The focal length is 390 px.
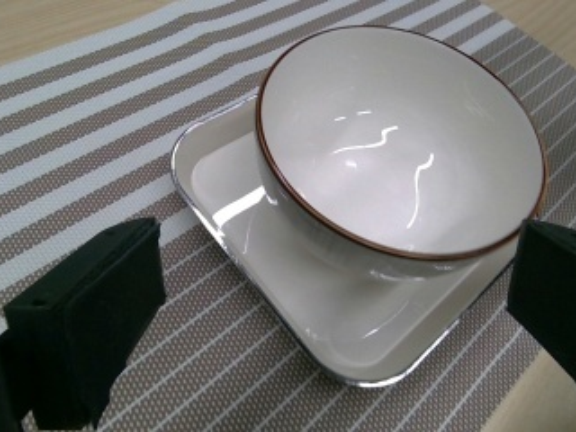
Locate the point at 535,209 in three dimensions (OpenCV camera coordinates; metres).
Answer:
(0.089, -0.002, 0.137)

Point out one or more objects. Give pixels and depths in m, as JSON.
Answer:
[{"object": "square dish", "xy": [342, 332], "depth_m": 0.175}, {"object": "striped mat", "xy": [54, 143], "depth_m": 0.206}]

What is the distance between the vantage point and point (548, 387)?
176 millimetres

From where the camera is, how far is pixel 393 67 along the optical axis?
183 millimetres

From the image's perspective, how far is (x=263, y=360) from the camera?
167mm

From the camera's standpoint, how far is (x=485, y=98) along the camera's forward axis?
171 mm

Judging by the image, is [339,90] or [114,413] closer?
[114,413]

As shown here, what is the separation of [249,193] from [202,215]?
3.3cm

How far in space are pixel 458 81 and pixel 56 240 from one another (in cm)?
19.8

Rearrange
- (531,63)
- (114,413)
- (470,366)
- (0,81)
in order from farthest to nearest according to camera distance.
(531,63) → (0,81) → (470,366) → (114,413)

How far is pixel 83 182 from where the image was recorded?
0.647 ft

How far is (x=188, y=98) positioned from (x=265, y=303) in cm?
13.1

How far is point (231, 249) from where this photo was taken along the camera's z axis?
0.177m

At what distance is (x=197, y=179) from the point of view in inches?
7.99

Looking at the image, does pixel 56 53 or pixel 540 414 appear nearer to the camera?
pixel 540 414

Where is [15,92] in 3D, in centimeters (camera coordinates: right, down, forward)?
(-15.1, -6.8, 22.0)

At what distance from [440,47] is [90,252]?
0.557 feet

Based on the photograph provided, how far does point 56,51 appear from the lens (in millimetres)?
239
